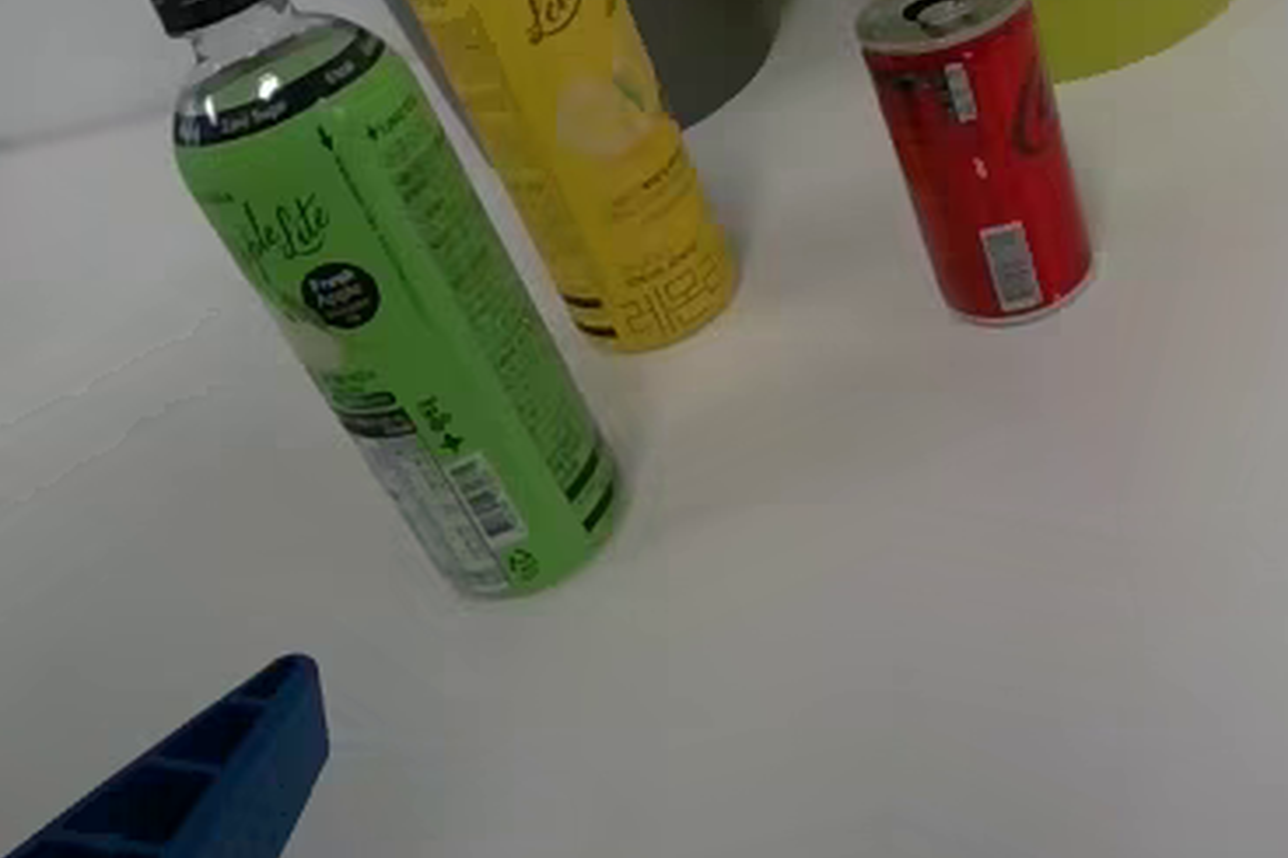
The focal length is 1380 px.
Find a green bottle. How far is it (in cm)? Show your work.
Pixel: (320, 166)
Opposite edges: (272, 306), (467, 182)
Size in pixels = √((467 - 272)² + (306 - 182)²) = 231 px
Actual size ≈ 5.9 cm
Depth = focal length × actual size / size in pixels = 1380 × 5.9 / 231 = 35.2 cm
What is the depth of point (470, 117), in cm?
45.5
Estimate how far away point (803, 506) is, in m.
0.407
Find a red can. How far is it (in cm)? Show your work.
Pixel: (960, 82)
Opposite edges: (904, 163), (1057, 125)
Size in pixels = √((1057 - 904)² + (163 - 125)²) = 158 px
Actual size ≈ 4.7 cm
Depth = focal length × actual size / size in pixels = 1380 × 4.7 / 158 = 41.1 cm
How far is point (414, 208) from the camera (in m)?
0.347
